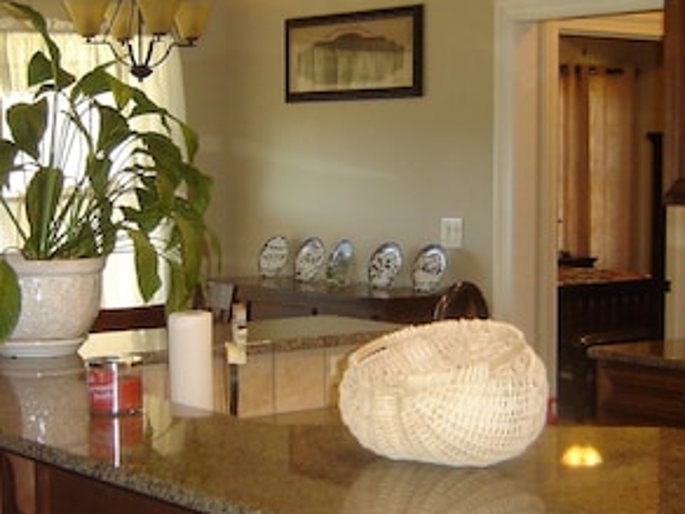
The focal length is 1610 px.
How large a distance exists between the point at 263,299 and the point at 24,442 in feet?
13.4

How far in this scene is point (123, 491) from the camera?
2.82 meters

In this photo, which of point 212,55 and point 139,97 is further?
point 212,55

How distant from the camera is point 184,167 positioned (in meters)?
3.51

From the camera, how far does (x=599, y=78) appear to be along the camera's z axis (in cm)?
910

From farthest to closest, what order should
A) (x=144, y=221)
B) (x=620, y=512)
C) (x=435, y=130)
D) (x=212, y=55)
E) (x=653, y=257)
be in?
(x=653, y=257)
(x=212, y=55)
(x=435, y=130)
(x=144, y=221)
(x=620, y=512)

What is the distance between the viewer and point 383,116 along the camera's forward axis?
6.75m

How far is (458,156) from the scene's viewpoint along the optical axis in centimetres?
638

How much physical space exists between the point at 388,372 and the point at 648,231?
700 cm

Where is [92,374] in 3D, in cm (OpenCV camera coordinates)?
(-45, 21, 293)

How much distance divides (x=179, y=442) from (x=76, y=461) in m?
0.18

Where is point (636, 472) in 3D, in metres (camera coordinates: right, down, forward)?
(0.43, 0.31, 2.32)

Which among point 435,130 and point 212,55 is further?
point 212,55

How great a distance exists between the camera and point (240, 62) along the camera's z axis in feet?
24.9

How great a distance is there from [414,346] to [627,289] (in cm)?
599

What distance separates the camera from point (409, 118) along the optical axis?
6611 mm

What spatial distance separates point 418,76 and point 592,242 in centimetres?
284

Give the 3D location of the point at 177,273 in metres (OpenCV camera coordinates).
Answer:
(-0.36, 0.04, 3.56)

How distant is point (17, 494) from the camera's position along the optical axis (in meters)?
3.04

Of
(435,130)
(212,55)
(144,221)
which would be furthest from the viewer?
(212,55)

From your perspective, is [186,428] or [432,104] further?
[432,104]

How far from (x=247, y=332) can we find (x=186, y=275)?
0.50 m

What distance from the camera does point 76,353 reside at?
3610 millimetres
